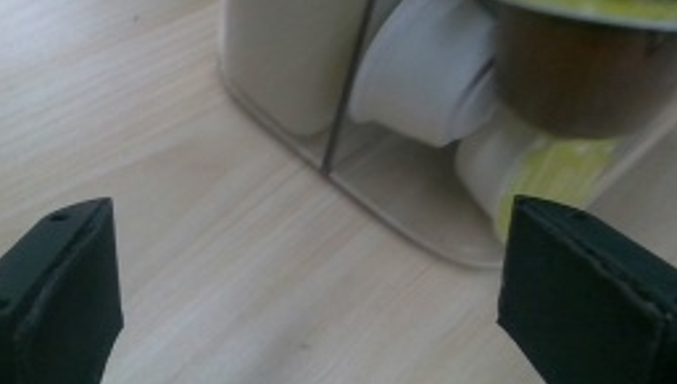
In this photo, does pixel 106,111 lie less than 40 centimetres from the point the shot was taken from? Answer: Yes.
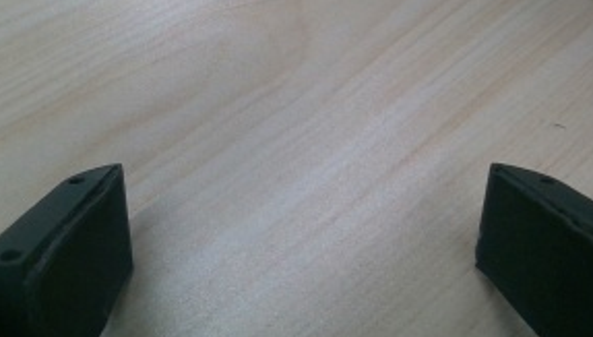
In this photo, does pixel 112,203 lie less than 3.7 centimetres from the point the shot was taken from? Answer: No.
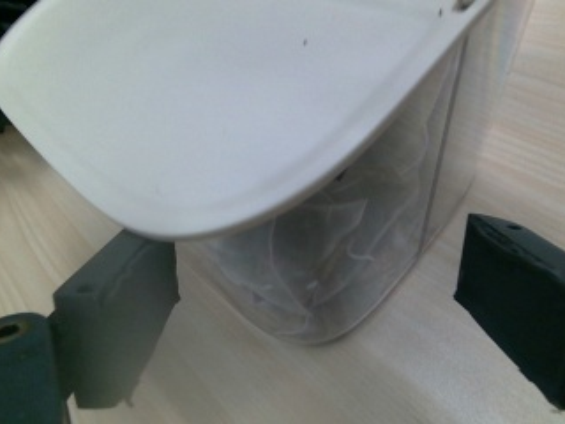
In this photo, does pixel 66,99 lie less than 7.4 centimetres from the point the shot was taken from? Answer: No.
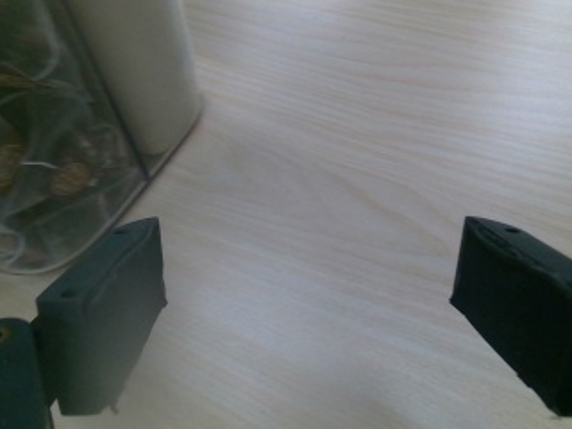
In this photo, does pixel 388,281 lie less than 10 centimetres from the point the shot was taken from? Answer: No.
